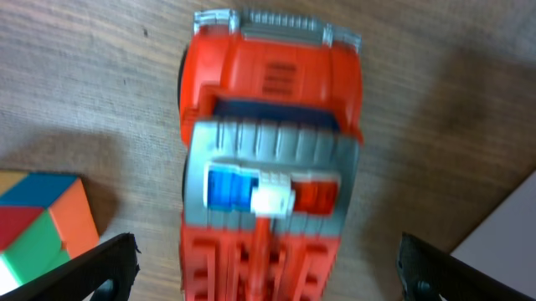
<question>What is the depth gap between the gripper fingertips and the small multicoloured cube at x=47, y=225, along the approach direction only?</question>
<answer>21 millimeters</answer>
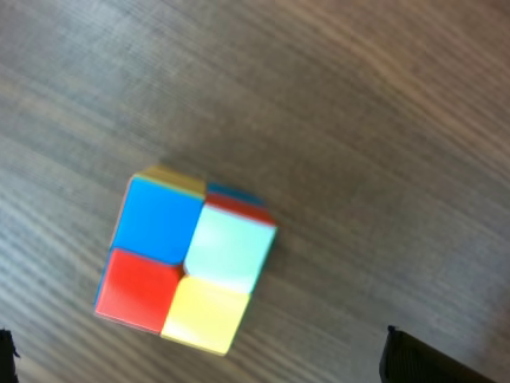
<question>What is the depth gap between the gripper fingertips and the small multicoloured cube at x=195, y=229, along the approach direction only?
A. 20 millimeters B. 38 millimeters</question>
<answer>B.</answer>
